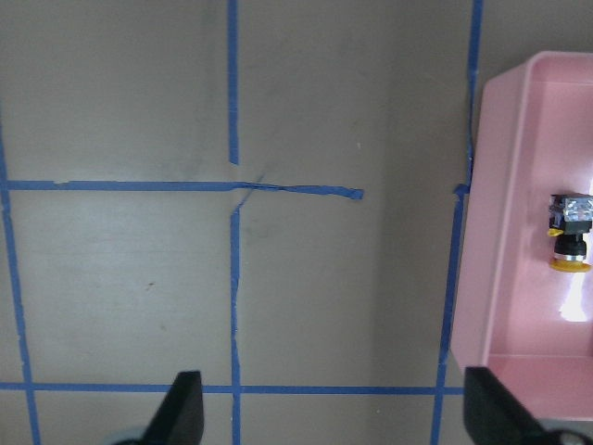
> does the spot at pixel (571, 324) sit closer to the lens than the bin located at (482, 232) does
No.
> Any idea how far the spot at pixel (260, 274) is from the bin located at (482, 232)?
Approximately 229 mm.
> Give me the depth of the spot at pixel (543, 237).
Approximately 457 mm.
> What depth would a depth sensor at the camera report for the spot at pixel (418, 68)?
Approximately 422 mm.
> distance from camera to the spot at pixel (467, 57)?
Approximately 420 mm.
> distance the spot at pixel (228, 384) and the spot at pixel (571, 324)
Approximately 392 mm.
